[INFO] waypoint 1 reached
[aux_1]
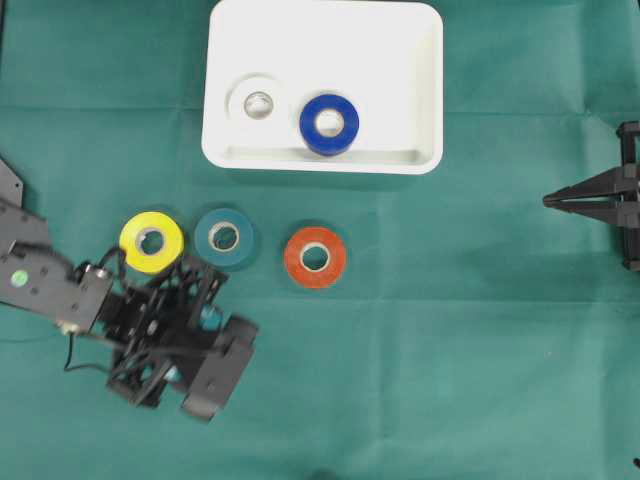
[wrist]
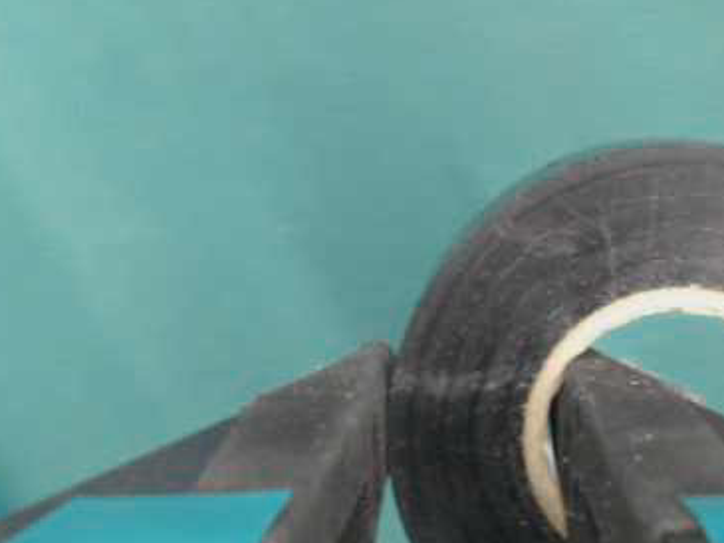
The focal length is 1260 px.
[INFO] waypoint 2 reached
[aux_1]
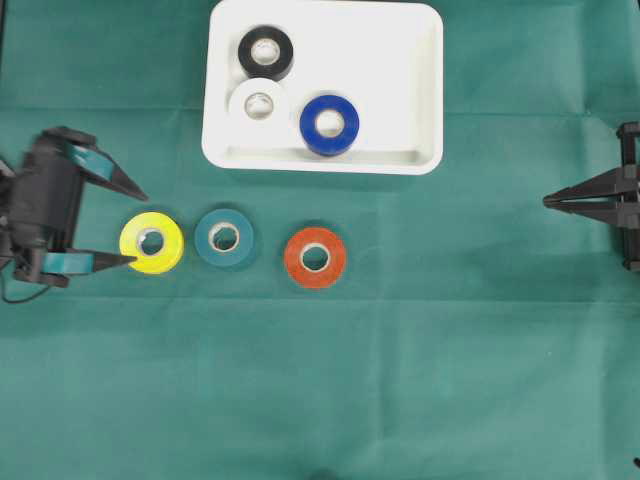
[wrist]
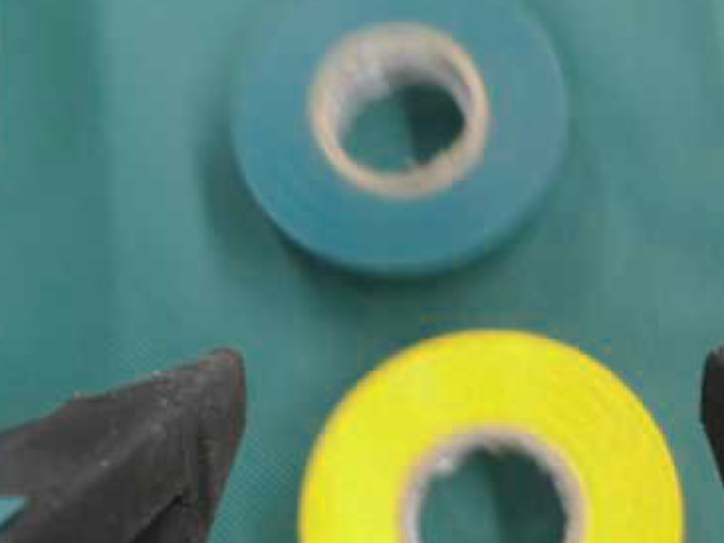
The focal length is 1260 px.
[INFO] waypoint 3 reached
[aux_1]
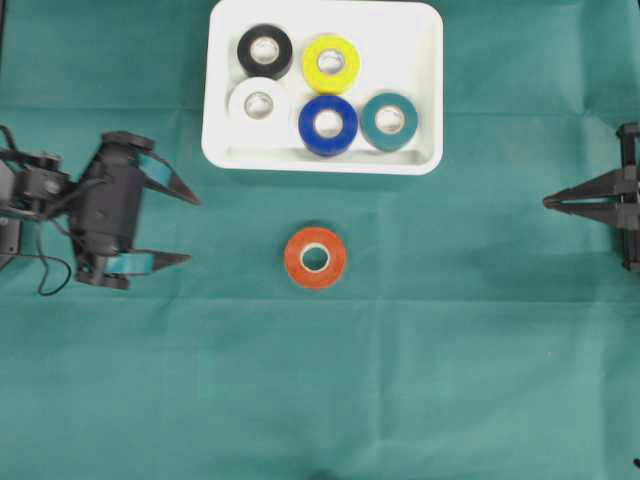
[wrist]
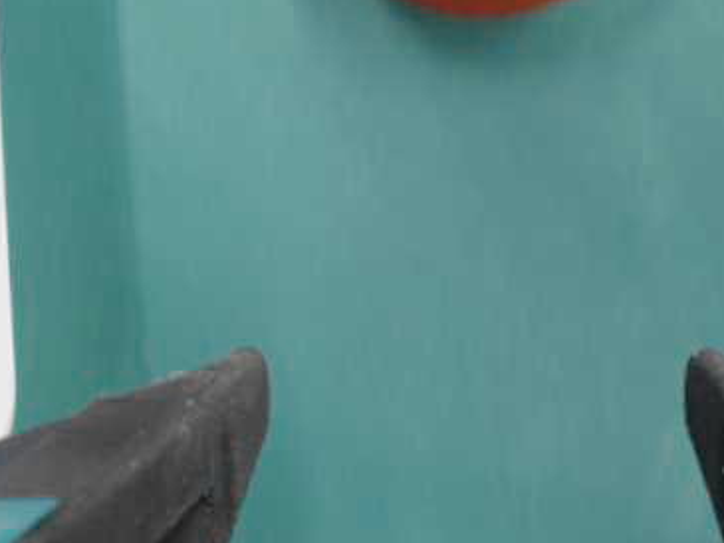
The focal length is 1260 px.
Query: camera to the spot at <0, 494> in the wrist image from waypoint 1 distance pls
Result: Roughly 23.9 cm.
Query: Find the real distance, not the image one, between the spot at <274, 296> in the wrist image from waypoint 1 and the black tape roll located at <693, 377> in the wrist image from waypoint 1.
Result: Roughly 7.8 cm.
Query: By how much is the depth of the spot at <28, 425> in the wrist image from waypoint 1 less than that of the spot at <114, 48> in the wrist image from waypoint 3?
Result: 5.7 cm.
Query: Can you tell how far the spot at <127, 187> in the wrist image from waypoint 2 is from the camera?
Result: Roughly 29.1 cm.
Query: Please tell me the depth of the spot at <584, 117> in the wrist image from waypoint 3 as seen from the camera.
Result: Roughly 27.4 cm.
